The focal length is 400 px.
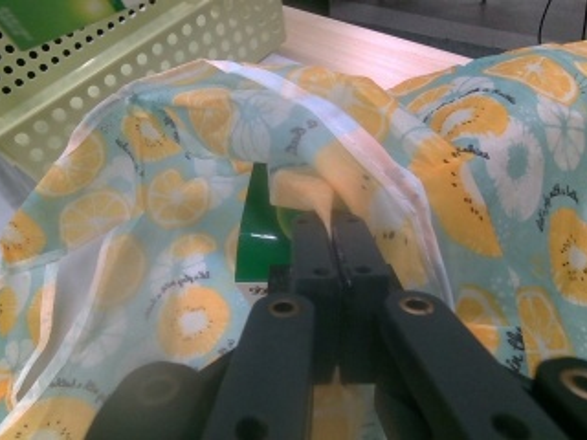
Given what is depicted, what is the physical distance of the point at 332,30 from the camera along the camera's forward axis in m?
0.43

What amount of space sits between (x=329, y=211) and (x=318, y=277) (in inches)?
1.45

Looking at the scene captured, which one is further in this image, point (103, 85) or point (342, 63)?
point (342, 63)

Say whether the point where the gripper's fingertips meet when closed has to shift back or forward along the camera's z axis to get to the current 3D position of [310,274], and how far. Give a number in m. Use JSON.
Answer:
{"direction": "back", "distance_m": 0.033}

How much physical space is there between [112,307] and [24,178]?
19.0 cm

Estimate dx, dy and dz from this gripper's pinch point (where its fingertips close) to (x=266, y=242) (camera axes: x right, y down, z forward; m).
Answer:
(-0.019, 0.003, 0.053)

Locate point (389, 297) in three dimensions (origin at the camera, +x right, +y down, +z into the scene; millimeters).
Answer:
(18, 14, 74)

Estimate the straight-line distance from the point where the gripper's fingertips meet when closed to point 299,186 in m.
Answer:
0.02

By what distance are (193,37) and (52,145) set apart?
14.1cm

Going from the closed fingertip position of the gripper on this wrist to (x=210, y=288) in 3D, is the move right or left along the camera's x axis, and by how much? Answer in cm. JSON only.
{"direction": "left", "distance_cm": 6.1}

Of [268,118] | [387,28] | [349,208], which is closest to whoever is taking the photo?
[349,208]

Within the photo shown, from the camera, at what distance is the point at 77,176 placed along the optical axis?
0.754ft

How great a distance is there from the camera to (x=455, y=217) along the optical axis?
0.417ft

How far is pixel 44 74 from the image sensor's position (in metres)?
0.43

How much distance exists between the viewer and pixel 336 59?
399 millimetres

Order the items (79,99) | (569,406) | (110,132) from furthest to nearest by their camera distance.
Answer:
(79,99) > (110,132) > (569,406)

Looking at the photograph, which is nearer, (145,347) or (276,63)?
(145,347)

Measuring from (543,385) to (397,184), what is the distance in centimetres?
5.9

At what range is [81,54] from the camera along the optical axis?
1.478 ft

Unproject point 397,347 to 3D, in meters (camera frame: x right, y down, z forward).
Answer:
(0.017, 0.021, 0.065)

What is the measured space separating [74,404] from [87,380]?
0.046 ft

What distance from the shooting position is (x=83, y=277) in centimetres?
26.7

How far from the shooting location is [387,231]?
0.11 meters

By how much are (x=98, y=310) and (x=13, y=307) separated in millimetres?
48

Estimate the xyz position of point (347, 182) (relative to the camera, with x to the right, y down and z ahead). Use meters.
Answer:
(0.015, -0.011, 0.113)

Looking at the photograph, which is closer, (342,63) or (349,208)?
(349,208)

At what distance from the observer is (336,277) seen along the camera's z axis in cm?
7.9
